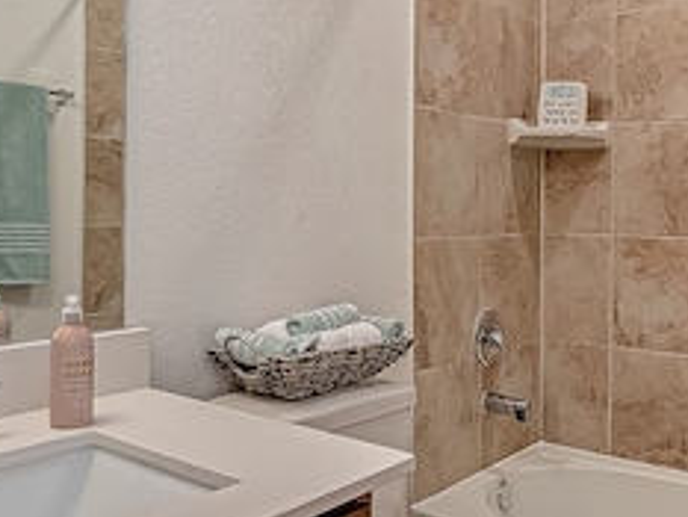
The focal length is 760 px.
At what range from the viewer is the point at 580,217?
2359 mm

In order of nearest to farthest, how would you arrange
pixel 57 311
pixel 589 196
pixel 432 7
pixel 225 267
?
pixel 57 311
pixel 225 267
pixel 432 7
pixel 589 196

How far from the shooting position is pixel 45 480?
107 cm

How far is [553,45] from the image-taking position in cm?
238

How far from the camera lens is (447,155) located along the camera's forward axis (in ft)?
6.64

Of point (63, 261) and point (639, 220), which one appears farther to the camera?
point (639, 220)

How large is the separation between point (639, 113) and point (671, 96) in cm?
11

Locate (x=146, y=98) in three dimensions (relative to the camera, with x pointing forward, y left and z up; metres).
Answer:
(1.34, 0.34, 0.28)

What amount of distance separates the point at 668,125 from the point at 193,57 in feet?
4.78

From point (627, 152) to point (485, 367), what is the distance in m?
0.79

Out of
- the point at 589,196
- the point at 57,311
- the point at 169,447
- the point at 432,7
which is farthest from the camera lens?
the point at 589,196

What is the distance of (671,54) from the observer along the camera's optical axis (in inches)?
84.1

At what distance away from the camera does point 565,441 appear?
96.2 inches

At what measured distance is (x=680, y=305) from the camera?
2184 mm

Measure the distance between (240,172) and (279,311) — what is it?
0.30 meters

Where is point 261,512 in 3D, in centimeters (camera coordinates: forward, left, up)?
(83, 8, -26)

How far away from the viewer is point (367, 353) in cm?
147

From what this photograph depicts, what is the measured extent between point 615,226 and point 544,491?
0.82 metres

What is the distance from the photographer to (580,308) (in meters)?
2.39

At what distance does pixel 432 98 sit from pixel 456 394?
2.66 ft

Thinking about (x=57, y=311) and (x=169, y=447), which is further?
(x=57, y=311)

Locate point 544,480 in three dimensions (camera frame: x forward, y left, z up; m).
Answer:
(2.27, -0.61, -0.65)

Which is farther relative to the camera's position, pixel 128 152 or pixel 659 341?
pixel 659 341
